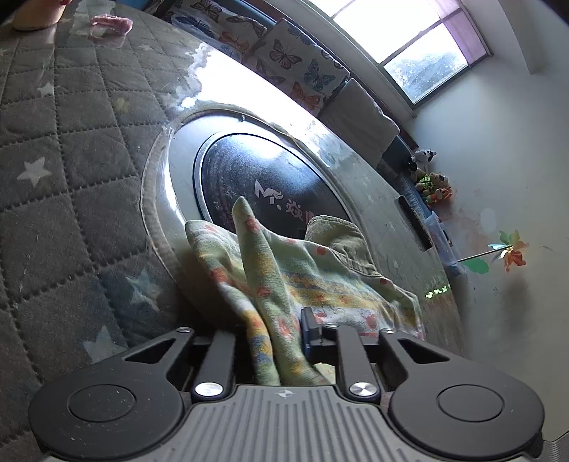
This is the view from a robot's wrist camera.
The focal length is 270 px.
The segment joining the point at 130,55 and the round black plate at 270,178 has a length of 24.1 cm.
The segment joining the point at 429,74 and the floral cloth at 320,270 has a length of 314.7 cm.
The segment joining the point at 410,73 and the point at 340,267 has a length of 301.0 cm.
